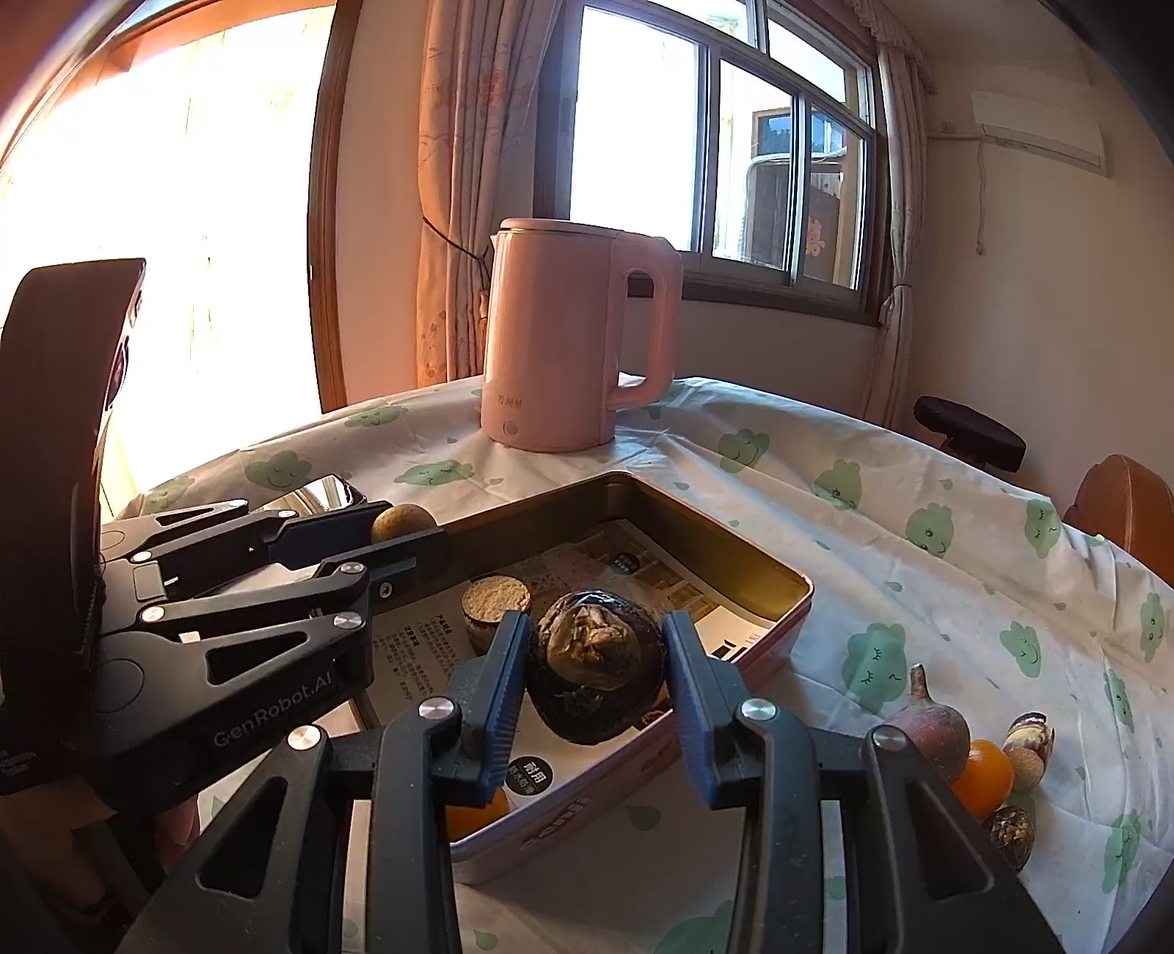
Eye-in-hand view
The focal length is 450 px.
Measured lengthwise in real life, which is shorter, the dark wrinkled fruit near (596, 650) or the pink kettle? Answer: dark wrinkled fruit
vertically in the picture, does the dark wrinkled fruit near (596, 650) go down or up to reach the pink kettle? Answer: up
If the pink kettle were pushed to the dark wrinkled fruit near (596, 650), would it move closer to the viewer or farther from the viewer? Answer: closer
